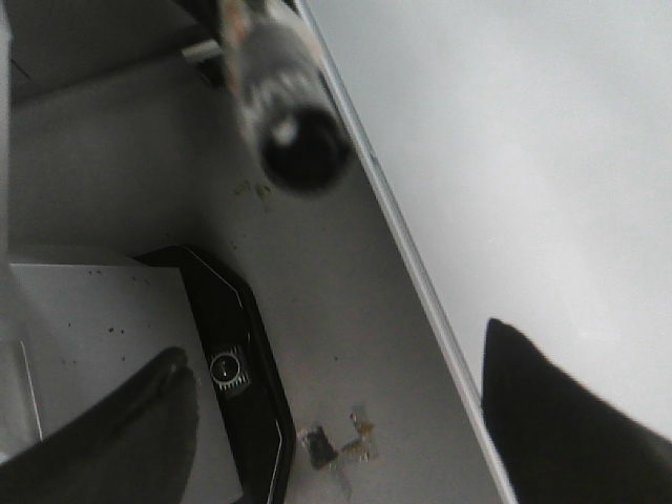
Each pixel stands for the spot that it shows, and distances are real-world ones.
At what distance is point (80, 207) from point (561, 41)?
1.107 m

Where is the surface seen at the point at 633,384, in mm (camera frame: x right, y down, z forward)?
(166, 80, 289)

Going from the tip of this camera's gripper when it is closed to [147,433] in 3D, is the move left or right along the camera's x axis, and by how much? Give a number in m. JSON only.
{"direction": "left", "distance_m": 0.034}

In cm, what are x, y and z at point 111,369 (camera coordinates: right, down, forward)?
(-26.9, 15.7, 63.5)

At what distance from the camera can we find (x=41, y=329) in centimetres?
54.4

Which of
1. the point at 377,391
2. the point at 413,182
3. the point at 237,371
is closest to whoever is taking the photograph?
the point at 413,182

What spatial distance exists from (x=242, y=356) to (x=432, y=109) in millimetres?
656

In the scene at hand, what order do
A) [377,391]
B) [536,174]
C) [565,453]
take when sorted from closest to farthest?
[565,453]
[536,174]
[377,391]

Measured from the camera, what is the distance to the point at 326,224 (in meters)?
1.128

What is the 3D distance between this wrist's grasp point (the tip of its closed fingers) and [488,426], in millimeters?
32

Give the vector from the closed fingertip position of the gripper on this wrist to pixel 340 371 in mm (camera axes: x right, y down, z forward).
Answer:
(13, 234, 933)

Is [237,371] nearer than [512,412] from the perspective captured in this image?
No

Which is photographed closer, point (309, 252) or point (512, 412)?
point (512, 412)

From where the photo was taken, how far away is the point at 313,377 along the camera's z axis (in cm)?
105.0

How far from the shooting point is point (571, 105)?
0.960 feet

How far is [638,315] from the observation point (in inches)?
11.07

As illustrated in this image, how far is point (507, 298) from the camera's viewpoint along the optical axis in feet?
1.132

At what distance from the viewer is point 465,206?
1.184 ft

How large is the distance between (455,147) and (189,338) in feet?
2.047

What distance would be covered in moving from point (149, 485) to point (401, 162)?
1.120 ft

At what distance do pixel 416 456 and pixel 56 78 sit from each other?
112.1cm

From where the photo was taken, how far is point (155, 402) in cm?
9.1

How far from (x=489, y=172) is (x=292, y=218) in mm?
819

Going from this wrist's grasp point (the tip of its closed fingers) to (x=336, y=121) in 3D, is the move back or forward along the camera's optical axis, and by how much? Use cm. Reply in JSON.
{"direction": "forward", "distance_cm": 3.4}

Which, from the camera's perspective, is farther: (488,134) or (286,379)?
(286,379)

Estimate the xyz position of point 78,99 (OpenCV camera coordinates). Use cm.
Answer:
(-59.5, -32.9, 122.0)

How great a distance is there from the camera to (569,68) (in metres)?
0.291
